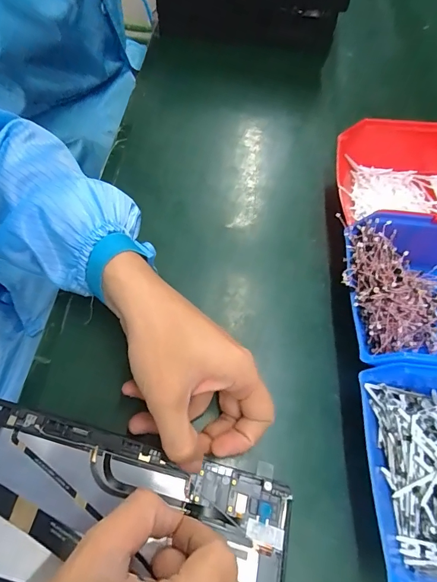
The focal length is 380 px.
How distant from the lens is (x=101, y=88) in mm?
639

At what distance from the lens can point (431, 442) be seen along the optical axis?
291 mm

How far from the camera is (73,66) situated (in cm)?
56.3

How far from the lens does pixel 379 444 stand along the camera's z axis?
0.287 meters

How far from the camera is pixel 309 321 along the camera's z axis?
34.1cm

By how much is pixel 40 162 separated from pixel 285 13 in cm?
39.2

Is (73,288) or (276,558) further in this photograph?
(73,288)

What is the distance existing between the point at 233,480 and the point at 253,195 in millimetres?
263

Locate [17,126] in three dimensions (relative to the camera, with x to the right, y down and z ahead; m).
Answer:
(-0.181, -0.150, 0.303)

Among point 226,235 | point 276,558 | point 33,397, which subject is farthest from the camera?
point 226,235

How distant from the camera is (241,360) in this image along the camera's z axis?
253 millimetres

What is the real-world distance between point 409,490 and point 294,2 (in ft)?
1.726

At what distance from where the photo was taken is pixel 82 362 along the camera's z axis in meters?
0.307

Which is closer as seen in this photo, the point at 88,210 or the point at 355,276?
the point at 88,210

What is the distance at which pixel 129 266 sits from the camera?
0.251 m

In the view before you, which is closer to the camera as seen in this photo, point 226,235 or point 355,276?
point 355,276

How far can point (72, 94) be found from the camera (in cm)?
60.6

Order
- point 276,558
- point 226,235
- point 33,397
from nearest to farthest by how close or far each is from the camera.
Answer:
point 276,558, point 33,397, point 226,235

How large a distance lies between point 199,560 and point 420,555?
0.154 meters

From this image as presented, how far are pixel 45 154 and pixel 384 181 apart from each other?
13.12 inches

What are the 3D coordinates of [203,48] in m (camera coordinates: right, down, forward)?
(-0.025, -0.370, 0.528)

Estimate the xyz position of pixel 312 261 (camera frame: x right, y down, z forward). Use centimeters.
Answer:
(8.6, -3.4, 37.1)

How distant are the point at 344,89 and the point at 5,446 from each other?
53.1 centimetres
